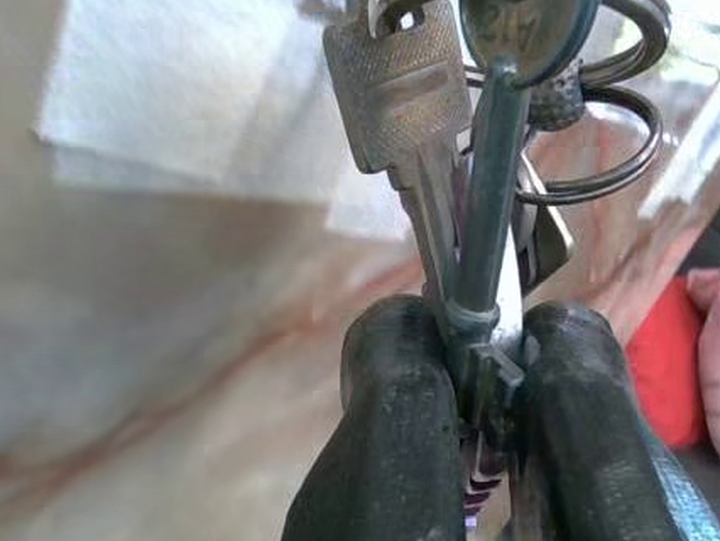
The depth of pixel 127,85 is 10.6 centimetres.
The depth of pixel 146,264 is 12.2 centimetres.
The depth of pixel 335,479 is 6.4 centimetres.
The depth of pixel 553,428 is 6.8 centimetres.
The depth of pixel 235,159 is 12.5 centimetres.
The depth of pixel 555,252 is 10.1 centimetres.
